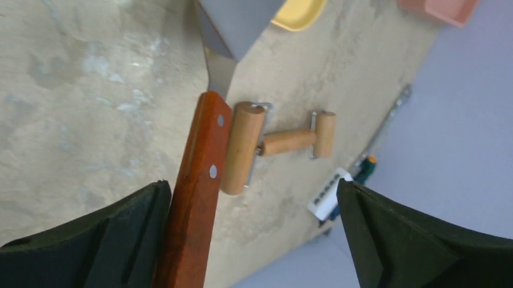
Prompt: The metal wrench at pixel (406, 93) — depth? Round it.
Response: 24 in.

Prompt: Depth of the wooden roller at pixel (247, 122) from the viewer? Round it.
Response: 12 in.

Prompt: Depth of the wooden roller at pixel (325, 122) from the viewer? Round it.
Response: 16 in.

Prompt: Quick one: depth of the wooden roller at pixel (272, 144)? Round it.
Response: 14 in.

